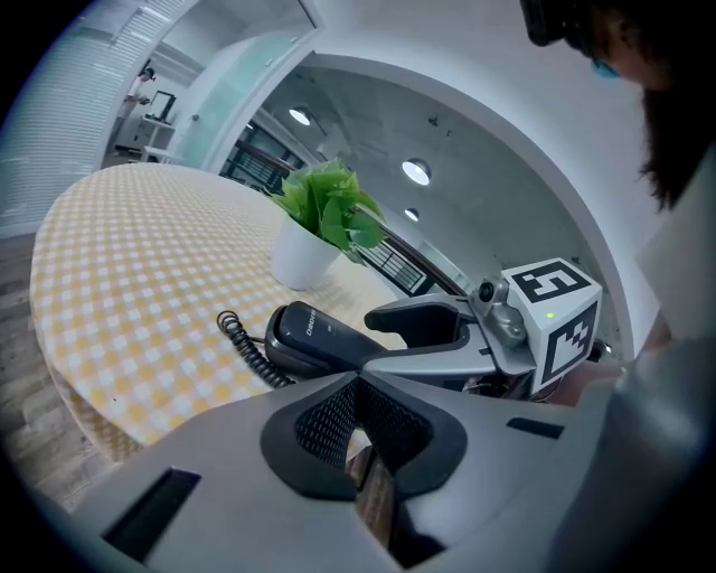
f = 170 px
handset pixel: [307, 335]
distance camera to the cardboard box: no cardboard box in this image
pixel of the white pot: [300, 254]
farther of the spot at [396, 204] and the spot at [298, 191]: the spot at [396, 204]
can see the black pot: no
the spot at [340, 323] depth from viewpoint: 16 centimetres
